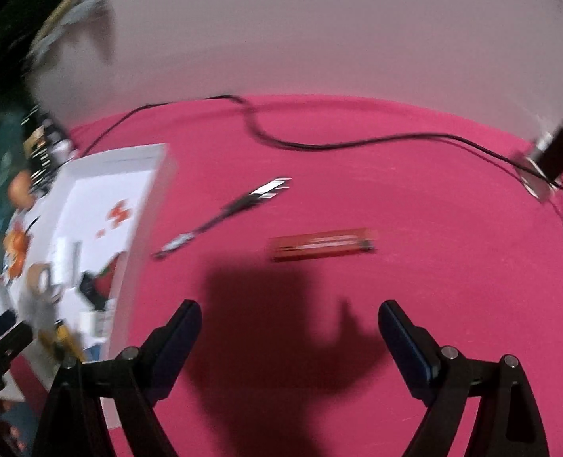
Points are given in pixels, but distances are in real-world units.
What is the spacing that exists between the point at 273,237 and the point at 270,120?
14.6 cm

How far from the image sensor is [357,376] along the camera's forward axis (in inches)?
5.84

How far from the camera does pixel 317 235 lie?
0.610ft

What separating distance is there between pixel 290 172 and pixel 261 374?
0.588ft

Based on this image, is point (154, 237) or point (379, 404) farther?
point (154, 237)

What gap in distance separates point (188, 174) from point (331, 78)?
7.91 inches

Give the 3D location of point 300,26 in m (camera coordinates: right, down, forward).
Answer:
(0.018, -0.217, 0.194)

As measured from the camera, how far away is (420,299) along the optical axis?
0.530ft

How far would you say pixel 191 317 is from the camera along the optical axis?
10.0cm

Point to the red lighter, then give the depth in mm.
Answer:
(324,244), 182 mm

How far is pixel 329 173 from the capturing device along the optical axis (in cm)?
22.2

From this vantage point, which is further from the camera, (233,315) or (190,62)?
(190,62)

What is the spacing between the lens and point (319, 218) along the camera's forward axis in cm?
20.5

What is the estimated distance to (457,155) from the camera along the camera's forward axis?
0.204 metres

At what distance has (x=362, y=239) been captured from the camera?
177 millimetres

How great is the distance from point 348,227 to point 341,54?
19.5 centimetres

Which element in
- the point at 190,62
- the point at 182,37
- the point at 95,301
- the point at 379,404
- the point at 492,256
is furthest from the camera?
the point at 190,62

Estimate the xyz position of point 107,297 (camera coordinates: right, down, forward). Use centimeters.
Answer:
(-16.9, 6.5, 18.5)
